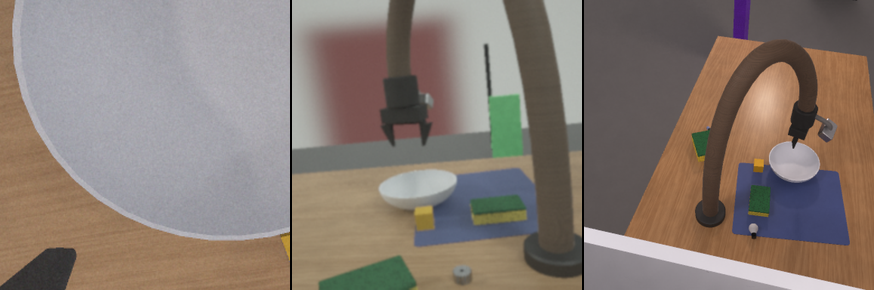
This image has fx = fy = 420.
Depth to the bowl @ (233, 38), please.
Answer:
19.0 centimetres
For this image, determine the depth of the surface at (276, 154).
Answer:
20.7 centimetres
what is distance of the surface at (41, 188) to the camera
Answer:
25.9 centimetres
